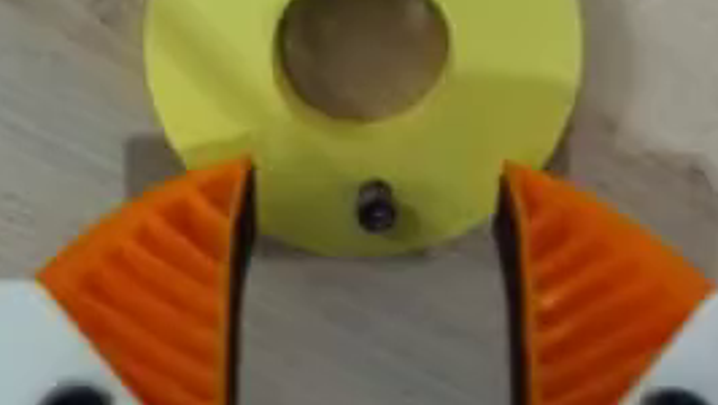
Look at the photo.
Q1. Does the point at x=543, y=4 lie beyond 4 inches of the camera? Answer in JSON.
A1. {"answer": true}

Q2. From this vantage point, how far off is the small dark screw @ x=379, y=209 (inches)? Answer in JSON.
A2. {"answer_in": 8.3}

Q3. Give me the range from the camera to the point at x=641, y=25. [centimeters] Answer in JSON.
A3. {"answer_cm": 21.3}

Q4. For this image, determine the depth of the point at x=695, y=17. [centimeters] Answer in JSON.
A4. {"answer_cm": 21.2}

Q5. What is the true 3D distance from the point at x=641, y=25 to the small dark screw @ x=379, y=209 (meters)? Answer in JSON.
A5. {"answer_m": 0.070}

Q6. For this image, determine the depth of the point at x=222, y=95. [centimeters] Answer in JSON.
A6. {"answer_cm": 20.3}

